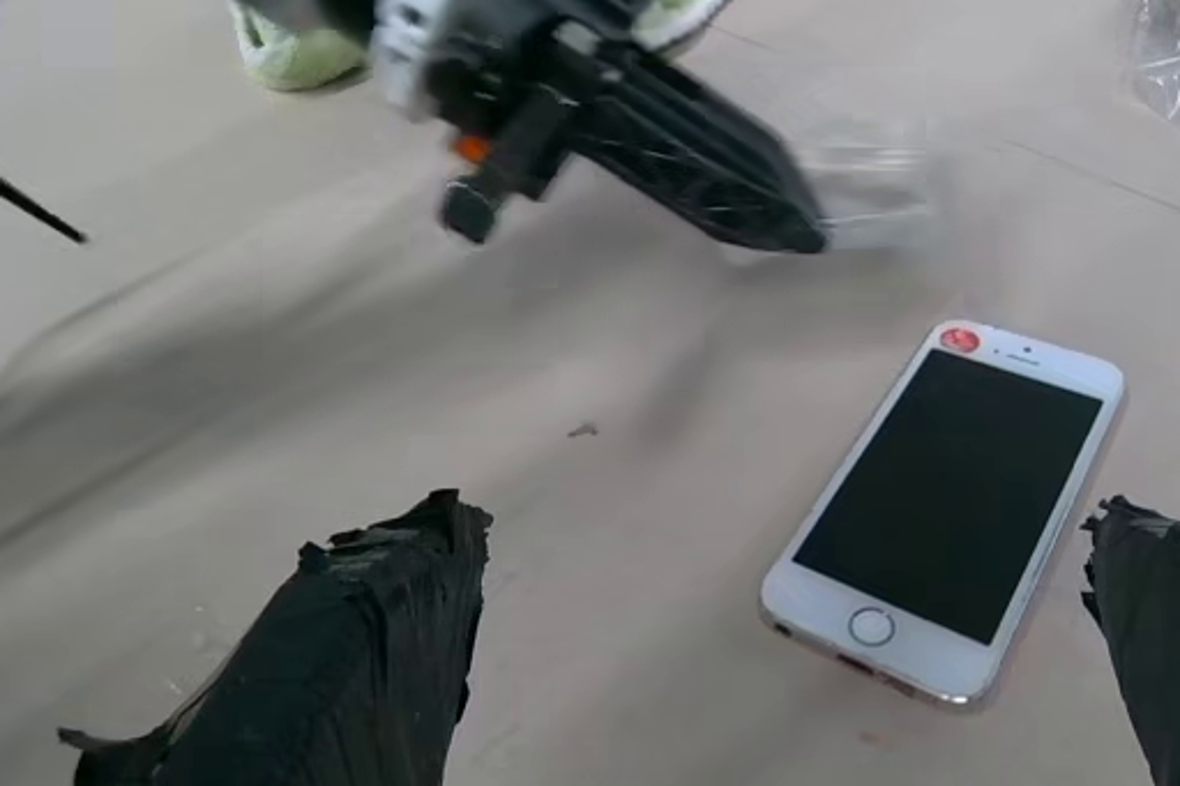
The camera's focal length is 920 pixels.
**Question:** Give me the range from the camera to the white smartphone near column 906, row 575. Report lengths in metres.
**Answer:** 0.210

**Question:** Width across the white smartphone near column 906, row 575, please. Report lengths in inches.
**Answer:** 2.1

